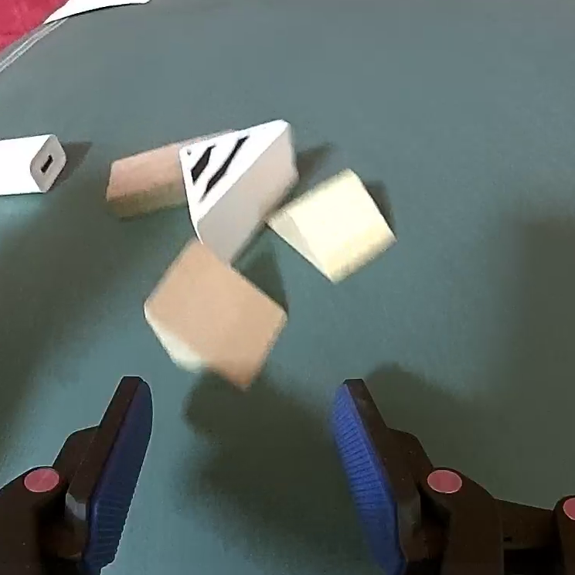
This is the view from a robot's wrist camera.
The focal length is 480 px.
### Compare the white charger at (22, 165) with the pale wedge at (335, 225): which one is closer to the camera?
pale wedge

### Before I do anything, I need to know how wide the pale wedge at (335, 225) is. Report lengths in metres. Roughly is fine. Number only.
0.03

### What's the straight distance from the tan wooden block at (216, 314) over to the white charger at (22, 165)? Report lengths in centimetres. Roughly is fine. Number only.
14

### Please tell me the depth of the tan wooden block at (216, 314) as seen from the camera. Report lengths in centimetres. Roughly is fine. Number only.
14

